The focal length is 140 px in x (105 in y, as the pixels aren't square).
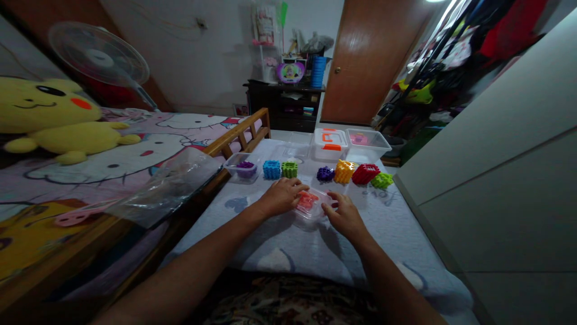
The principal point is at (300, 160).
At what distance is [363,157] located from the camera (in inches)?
24.91

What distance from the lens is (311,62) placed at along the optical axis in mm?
1549

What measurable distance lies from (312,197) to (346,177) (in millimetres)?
181

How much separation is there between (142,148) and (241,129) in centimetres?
57.8

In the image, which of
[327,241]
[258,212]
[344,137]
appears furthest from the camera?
[344,137]

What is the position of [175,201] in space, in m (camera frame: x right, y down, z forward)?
(-0.333, 0.146, 0.372)

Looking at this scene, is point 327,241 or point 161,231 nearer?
point 327,241

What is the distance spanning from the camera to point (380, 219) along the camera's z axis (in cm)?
40.7

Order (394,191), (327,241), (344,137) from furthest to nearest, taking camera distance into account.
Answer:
1. (344,137)
2. (394,191)
3. (327,241)

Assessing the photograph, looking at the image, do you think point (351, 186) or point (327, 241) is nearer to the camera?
point (327, 241)

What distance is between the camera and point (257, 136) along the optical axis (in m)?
0.970

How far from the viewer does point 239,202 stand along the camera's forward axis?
0.427 metres

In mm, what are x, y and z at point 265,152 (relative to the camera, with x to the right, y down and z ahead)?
(-164, -50, 651)

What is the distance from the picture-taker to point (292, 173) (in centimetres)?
49.2

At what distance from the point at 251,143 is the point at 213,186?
1.395ft

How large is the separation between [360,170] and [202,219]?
504 millimetres

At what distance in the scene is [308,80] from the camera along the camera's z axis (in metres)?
1.663

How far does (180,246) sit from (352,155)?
656mm

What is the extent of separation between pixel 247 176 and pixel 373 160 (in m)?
0.542

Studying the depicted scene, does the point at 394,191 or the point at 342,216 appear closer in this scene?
the point at 342,216

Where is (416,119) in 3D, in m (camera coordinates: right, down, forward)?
(1.445, -0.670, 1.748)

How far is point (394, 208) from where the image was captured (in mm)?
440

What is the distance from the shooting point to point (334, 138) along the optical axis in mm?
631
